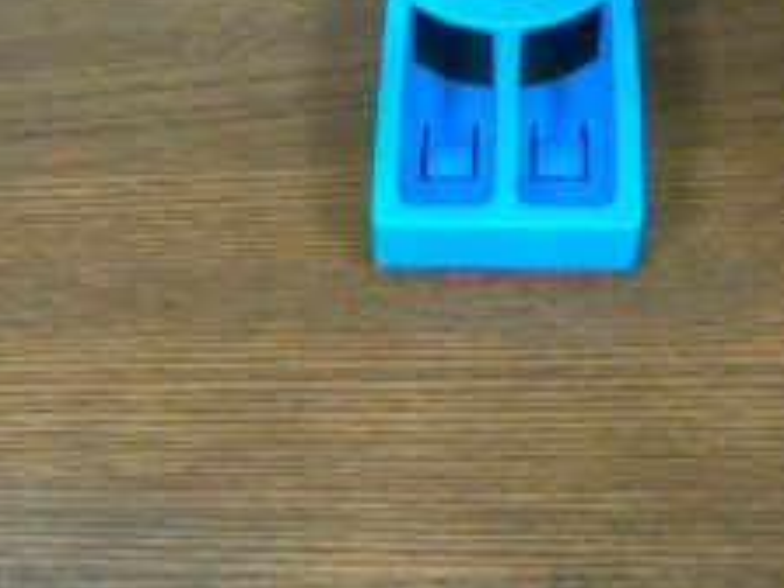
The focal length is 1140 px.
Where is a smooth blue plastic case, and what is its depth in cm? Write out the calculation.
Location: (512, 117)
Edge pixels: (386, 22), (635, 22)
Apparent span = 635 - 386 = 249 px
True span ≈ 5.1 cm
Depth = focal length · true span / apparent span = 1140 · 5.1 / 249 = 23.3 cm
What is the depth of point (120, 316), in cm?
24.3
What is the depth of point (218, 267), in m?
0.246
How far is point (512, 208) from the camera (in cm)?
22.1
